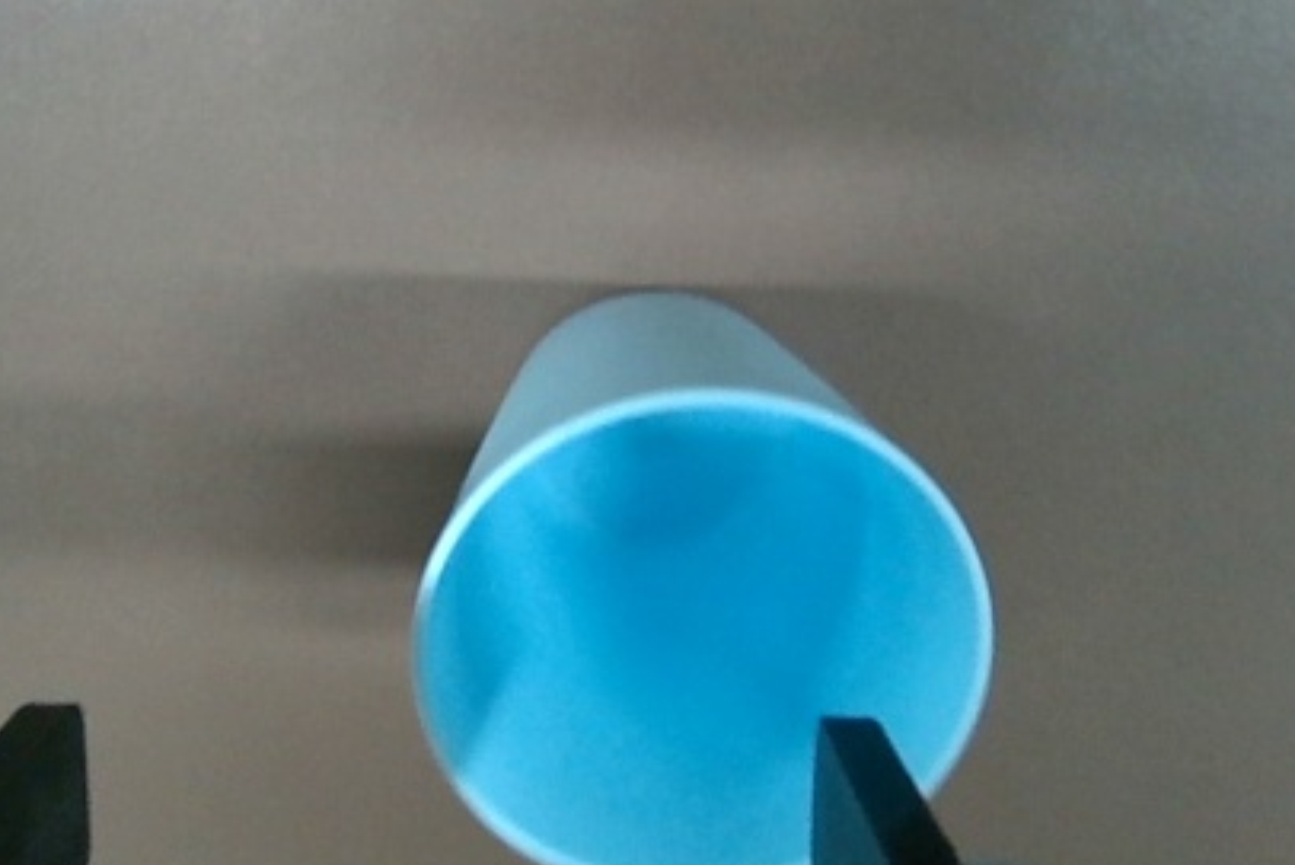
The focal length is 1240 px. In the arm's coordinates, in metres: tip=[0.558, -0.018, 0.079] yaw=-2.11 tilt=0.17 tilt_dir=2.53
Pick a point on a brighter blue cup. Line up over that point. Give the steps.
Brighter blue cup: at (687, 563)
Where the gripper would land: (455, 751)
Gap right in the image ≈ 0.040 m
Gap up in the image ≈ -0.006 m (measured in the arm's xy plane; from this camera angle, the point appears above the landing spot)
Image right, in the arm's axes = (cos(yaw), sin(yaw)) = (cos(-2.11), sin(-2.11)) = (-0.513, -0.858)
Image up, in the arm's axes = (-sin(yaw), cos(yaw)) = (0.858, -0.513)
Move = gap right × image right + gap up × image up = 0.040 × (-0.513, -0.858) + (-0.006) × (0.858, -0.513) = (-0.026, -0.031) m
New position = tip + move = (0.558, -0.018) + (-0.026, -0.031) = (0.532, -0.049) m
Distance to move = √((-0.026)² + (-0.031)²) = 0.040 m
Lined up to begin with (within 0.02 m)? 0.040 ≥ 0.02, so no
